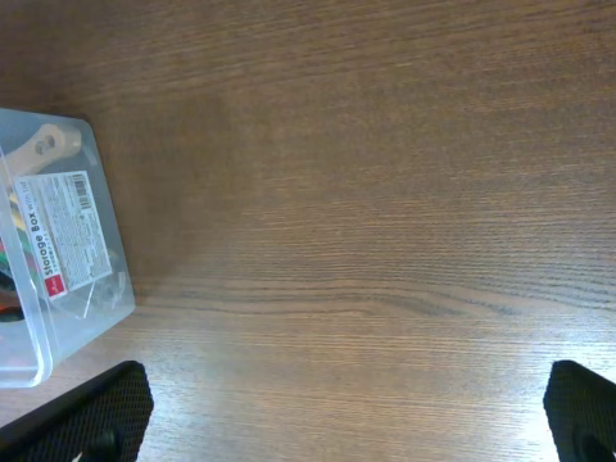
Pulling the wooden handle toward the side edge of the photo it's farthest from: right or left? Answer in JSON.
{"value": "right"}
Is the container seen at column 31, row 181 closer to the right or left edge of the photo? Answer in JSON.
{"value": "left"}
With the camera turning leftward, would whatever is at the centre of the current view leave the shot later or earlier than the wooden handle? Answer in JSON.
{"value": "earlier"}
